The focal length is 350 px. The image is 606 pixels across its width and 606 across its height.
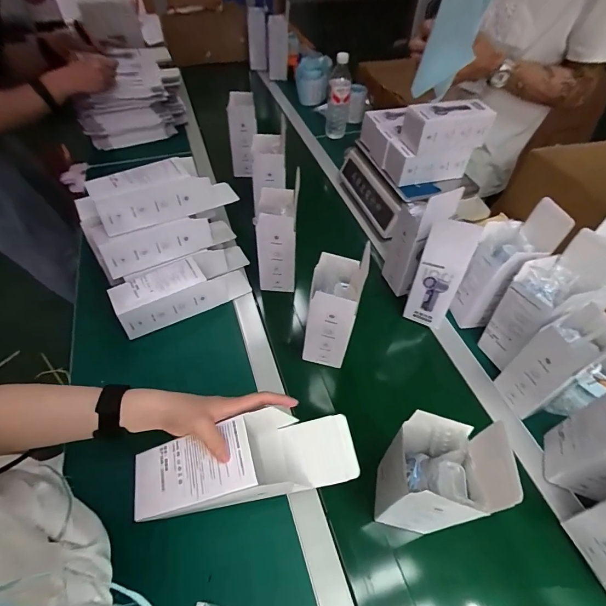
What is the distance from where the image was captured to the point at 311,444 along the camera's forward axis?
41.1cm

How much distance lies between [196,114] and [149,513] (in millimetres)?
1175

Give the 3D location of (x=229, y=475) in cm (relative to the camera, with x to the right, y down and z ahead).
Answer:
(-7.5, 17.8, 36.4)

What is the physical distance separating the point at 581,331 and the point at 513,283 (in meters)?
0.111

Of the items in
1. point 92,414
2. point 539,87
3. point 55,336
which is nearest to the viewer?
point 92,414

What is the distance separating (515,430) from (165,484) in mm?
535

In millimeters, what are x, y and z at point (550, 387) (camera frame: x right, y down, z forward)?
(340, 116, 484)

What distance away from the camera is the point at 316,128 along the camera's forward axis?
126.4 cm

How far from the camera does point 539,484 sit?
0.523 meters

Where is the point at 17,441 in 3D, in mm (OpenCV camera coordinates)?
(-296, 143, 365)

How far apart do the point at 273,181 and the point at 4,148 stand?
96.0 cm

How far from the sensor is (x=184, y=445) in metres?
0.400

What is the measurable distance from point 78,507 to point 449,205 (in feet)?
2.126

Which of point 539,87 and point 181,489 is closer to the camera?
point 181,489

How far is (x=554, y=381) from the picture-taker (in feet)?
1.557

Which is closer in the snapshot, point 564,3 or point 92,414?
point 92,414

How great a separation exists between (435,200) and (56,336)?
6.656 feet

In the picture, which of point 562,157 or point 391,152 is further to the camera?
point 562,157

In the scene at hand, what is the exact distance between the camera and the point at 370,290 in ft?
2.632

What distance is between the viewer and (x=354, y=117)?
123.8 centimetres

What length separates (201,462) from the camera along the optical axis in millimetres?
385

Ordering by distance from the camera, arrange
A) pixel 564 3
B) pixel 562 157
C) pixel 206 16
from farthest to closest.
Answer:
pixel 206 16 > pixel 562 157 > pixel 564 3

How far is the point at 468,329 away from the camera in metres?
0.676
